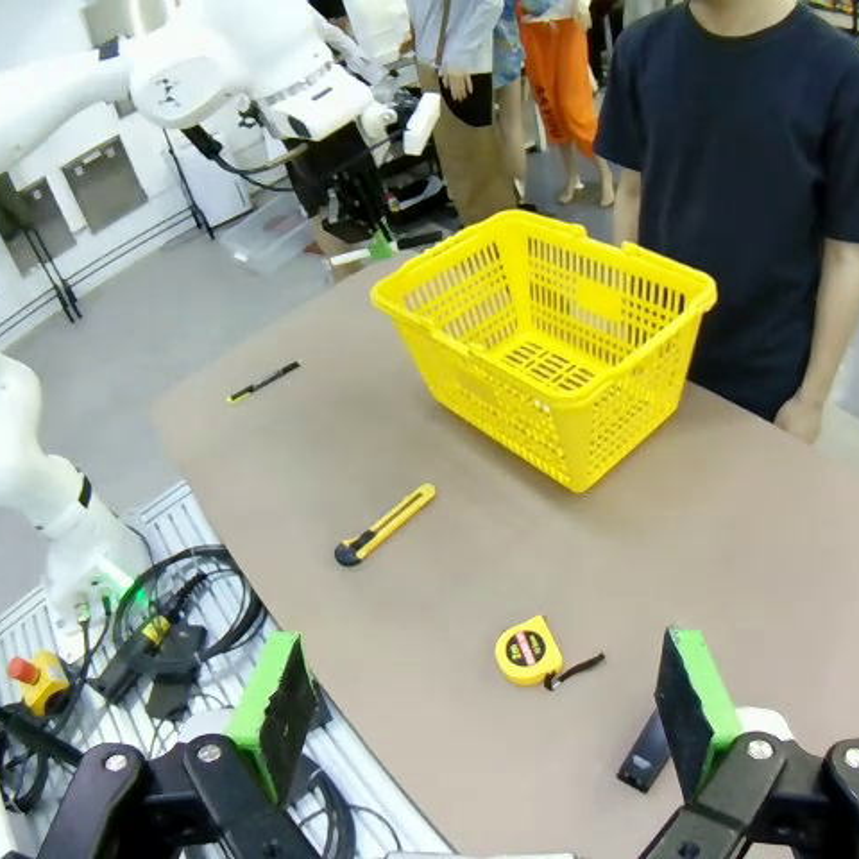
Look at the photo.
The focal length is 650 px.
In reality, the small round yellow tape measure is 6 cm wide.
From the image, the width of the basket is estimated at 37 cm.
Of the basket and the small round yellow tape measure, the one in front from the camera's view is the small round yellow tape measure.
